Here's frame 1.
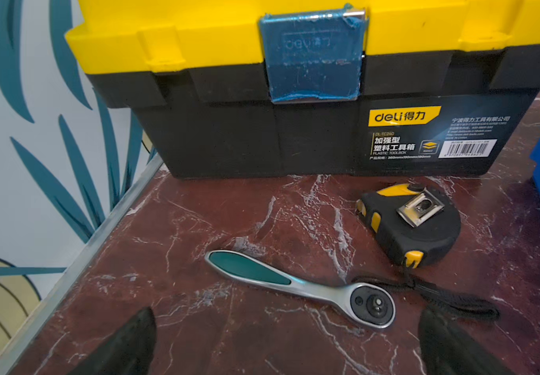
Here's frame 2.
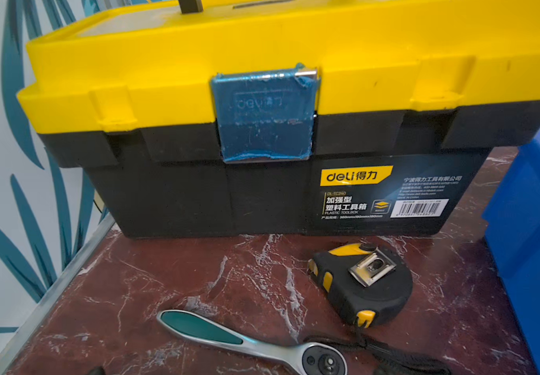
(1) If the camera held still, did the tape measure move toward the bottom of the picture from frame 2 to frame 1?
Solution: no
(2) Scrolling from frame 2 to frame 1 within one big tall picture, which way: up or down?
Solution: down
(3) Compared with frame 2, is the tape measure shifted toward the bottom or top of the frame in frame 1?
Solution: top
